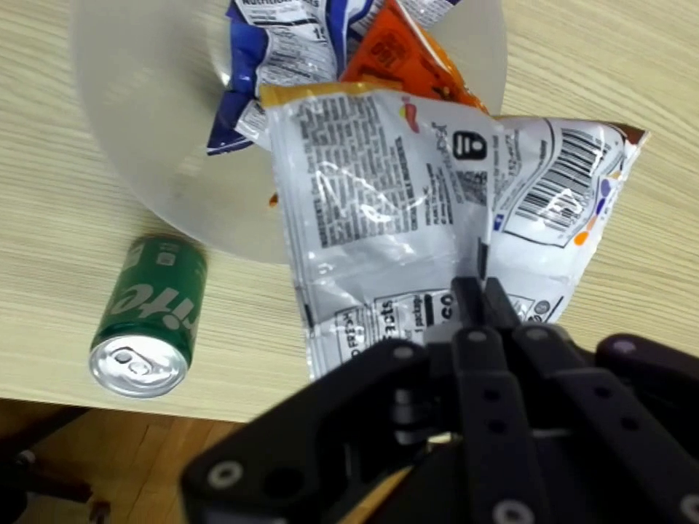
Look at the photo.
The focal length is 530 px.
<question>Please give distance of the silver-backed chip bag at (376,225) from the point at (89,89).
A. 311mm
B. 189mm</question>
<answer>B.</answer>
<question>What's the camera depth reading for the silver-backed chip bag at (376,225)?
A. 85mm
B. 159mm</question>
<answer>B.</answer>
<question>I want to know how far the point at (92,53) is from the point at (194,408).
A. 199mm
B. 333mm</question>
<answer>B.</answer>
